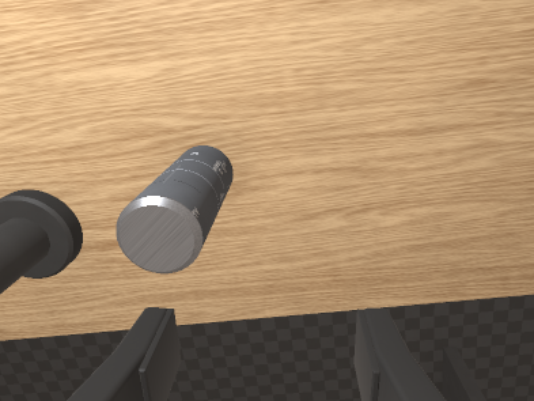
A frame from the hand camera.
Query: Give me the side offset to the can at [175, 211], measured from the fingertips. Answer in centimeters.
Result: left by 5.9 centimeters
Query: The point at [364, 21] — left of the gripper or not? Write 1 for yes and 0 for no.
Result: 0
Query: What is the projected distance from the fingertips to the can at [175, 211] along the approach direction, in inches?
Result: ~3.5 inches
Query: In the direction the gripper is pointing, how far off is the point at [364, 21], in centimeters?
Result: ~22.4 centimeters
